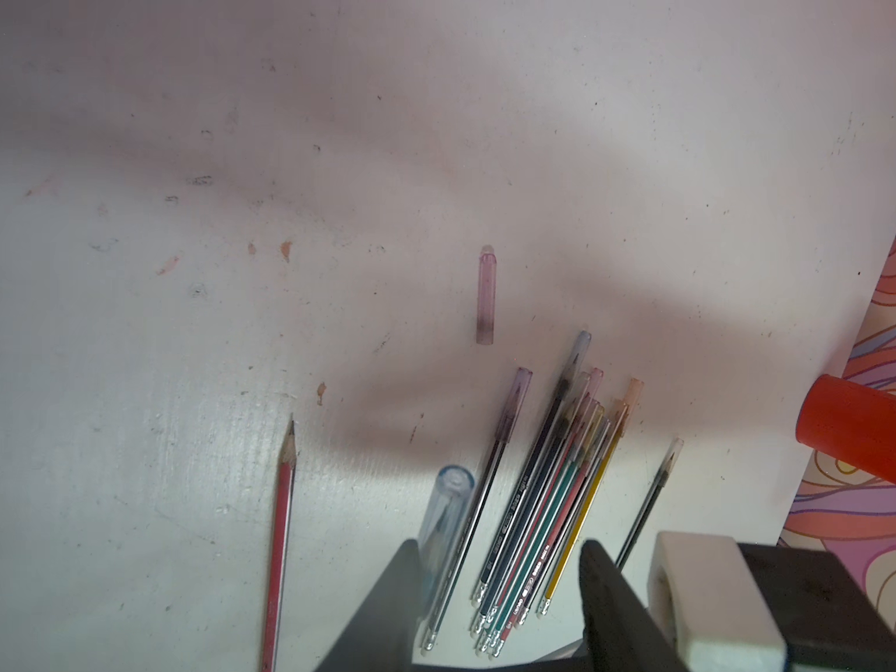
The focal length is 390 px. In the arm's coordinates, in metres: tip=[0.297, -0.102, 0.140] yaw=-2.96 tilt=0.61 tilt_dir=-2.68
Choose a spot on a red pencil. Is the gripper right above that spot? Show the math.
Red pencil: at (285, 471)
Spot straight below the gripper: (358, 382)
Error right in the image: about -0.038 m
Error up in the image: about -0.035 m
Image right, in the arm's axes = (cos(yaw), sin(yaw)) = (cos(-2.96), sin(-2.96)) = (-0.984, -0.181)
Image up, in the arm's axes = (-sin(yaw), cos(yaw)) = (0.181, -0.984)
Move = error right * image right + error up * image up = -0.038 * (-0.984, -0.181) + (-0.035) * (0.181, -0.984) = (0.031, 0.041) m
Goal = tip + move = (0.297, -0.102) + (0.031, 0.041) = (0.328, -0.061) m
Length of the move = sqrt(0.031^2 + 0.041^2) = 0.051 m
Lined up (within 0.02 m)? 0.051 >= 0.02, so no
